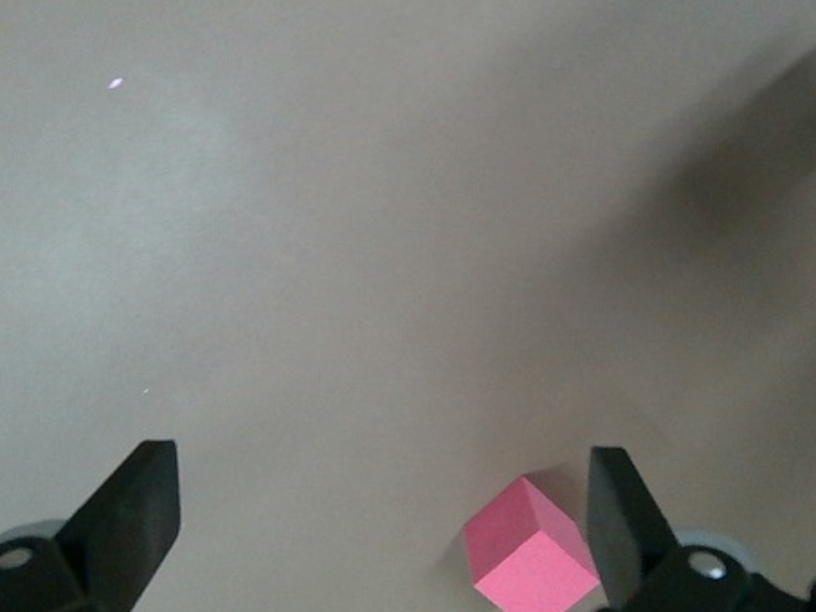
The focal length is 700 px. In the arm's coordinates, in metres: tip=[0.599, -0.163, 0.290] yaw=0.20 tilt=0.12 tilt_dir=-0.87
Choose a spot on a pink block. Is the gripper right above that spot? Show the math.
Pink block: pixel (528, 557)
Going straight down, the gripper lands at: (387, 228)
Offset right in the picture: about 0.085 m
Offset up in the picture: about -0.208 m
Picture right, in the arm's axes = (cos(yaw), sin(yaw)) = (cos(0.20), sin(0.20)) = (0.980, 0.199)
Picture up, in the arm's axes = (-sin(yaw), cos(yaw)) = (-0.199, 0.980)
Move = offset right * picture right + offset up * picture up = 0.085 * (0.980, 0.199) + (-0.208) * (-0.199, 0.980) = (0.125, -0.187) m
New position = tip + move = (0.599, -0.163) + (0.125, -0.187) = (0.724, -0.350) m
Distance to move = sqrt(0.125^2 + (-0.187)^2) = 0.225 m
Lined up (within 0.02 m)? 0.225 >= 0.02, so no
